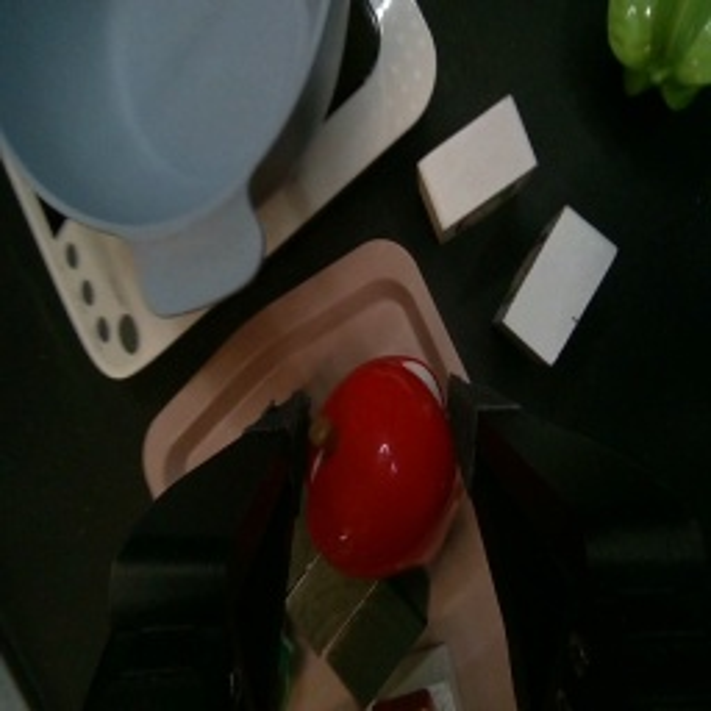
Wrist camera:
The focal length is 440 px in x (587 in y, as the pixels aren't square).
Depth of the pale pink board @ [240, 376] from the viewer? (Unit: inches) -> 7.9 in
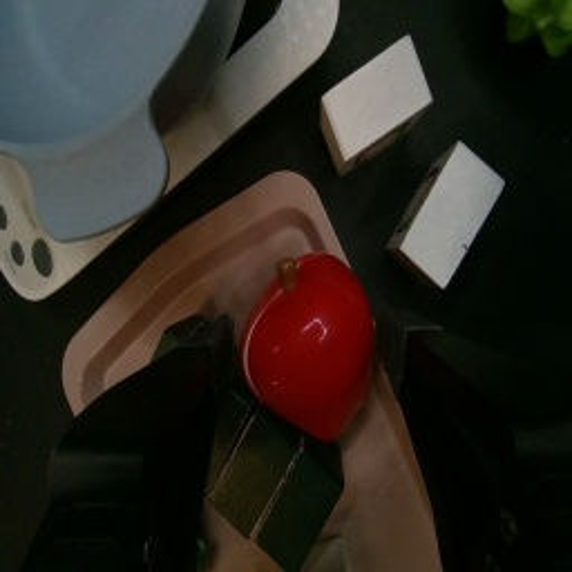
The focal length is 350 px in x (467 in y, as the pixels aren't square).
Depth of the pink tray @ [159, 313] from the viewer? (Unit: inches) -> 7.0 in
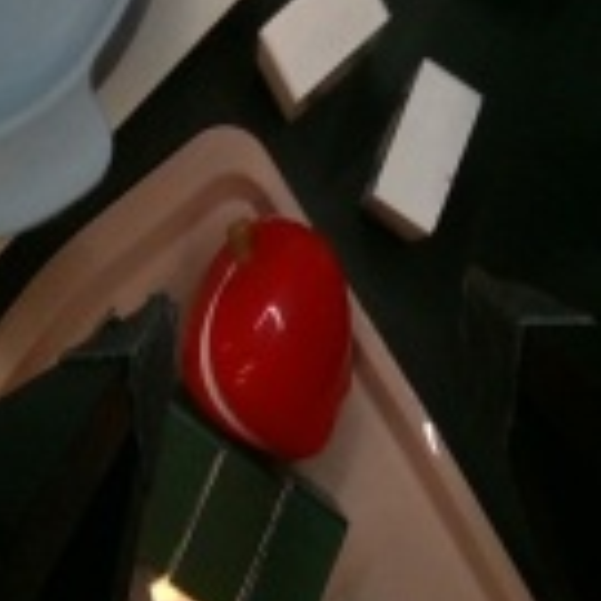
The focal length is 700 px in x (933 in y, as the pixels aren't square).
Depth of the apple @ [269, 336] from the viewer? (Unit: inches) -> 7.9 in
